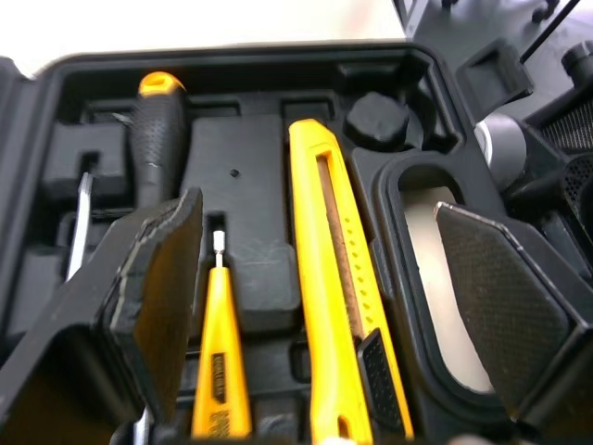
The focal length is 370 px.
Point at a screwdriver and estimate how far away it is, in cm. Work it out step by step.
Position in the image: (157, 129)
Opposite edges: (130, 139), (188, 139)
Size in the image = 188 − 130 = 58 px
True size ≈ 2.4 cm
Distance = focal length × true size / size in the image = 370 × 2.4 / 58 = 15.3 cm
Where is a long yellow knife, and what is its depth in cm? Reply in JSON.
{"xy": [337, 270], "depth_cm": 13.0}
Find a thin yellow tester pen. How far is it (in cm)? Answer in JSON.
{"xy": [219, 352], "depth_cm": 12.0}
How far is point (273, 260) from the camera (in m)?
0.134
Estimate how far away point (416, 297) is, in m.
0.125
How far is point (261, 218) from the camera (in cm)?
14.2
